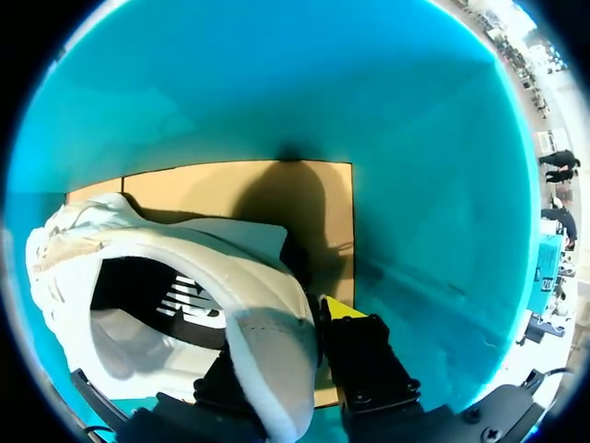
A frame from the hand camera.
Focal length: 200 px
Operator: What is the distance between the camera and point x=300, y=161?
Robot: About 14 cm
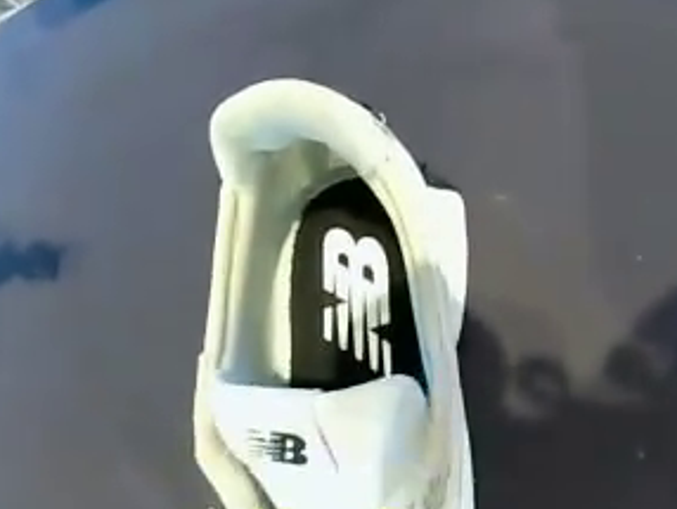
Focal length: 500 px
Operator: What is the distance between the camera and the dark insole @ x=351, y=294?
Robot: About 19 cm
